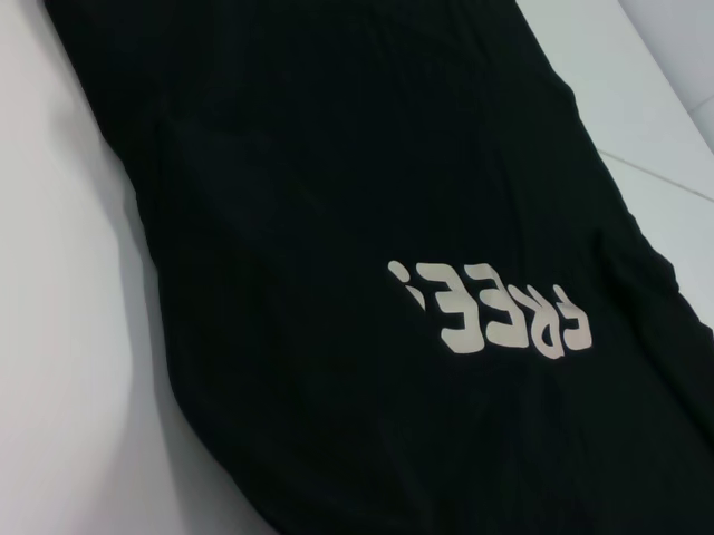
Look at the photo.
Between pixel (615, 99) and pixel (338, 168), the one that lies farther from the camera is pixel (615, 99).
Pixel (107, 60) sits 27.9 cm from the camera.
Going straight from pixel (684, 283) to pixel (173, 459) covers 52.4 cm.
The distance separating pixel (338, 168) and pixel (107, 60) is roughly 12.2 cm.
